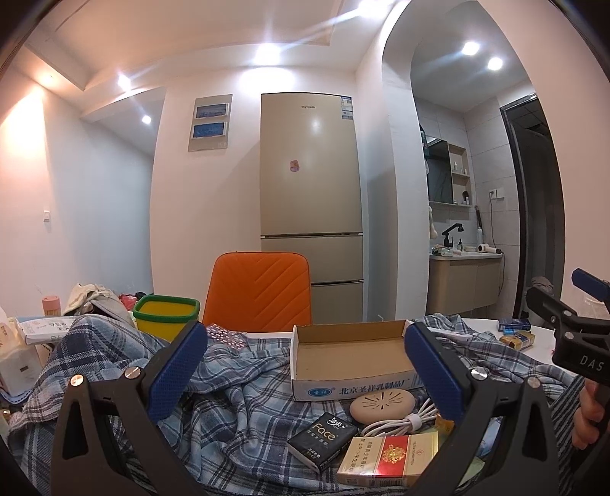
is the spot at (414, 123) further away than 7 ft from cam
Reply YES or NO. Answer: NO
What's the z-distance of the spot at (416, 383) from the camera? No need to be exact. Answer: That's 1 ft.
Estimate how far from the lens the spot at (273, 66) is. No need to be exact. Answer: Around 5 ft.
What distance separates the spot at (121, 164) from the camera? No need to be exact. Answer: Close to 8 ft.
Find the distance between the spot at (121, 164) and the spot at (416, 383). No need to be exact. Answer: Approximately 12 ft.
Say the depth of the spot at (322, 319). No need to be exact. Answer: About 4 ft.
